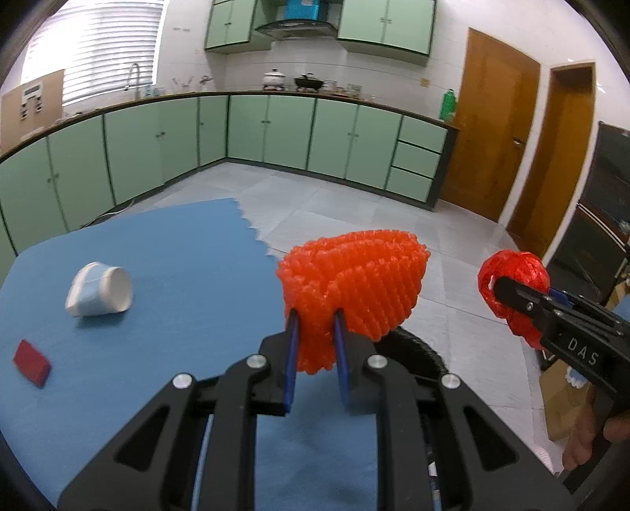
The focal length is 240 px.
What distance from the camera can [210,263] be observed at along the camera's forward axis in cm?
28.2

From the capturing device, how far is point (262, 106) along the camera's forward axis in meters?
1.903

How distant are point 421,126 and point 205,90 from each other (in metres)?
2.338

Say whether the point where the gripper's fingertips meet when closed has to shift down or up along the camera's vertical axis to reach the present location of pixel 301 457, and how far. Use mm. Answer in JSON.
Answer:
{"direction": "down", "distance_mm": 108}

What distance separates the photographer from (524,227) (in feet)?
6.129

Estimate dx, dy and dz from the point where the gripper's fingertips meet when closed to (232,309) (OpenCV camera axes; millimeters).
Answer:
(-86, 17, 102)

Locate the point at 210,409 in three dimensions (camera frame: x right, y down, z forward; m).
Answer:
(-0.033, 0.047, 0.059)

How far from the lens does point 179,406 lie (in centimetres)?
5.0

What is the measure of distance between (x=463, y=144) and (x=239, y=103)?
2.264m

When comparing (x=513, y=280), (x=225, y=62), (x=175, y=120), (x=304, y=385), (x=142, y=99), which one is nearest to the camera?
(x=513, y=280)

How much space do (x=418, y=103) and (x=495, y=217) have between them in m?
1.490

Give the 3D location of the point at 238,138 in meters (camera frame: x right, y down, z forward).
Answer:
(-0.795, -1.222, 2.158)

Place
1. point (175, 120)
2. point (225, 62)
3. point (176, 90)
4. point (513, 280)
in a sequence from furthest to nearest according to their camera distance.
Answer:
point (225, 62)
point (176, 90)
point (175, 120)
point (513, 280)

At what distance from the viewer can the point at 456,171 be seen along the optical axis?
6.863 ft

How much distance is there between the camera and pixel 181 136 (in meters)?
1.614

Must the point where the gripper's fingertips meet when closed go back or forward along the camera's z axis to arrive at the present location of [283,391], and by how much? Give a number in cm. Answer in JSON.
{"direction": "back", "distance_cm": 6.7}

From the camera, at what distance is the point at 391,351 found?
1.698 feet

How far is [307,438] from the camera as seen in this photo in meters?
0.143

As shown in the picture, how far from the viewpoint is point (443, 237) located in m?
1.581

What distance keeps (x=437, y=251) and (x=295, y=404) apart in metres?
1.472

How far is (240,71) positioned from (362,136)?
1.877 meters

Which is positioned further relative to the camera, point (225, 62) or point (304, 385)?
point (225, 62)

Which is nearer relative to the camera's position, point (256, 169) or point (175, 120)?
point (175, 120)

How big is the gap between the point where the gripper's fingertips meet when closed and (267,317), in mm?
113

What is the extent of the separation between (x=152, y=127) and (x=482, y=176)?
3.037 metres

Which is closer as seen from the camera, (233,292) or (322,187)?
(233,292)

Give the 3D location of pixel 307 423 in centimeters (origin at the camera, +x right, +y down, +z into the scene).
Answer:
(-0.7, 12.6, 15.2)
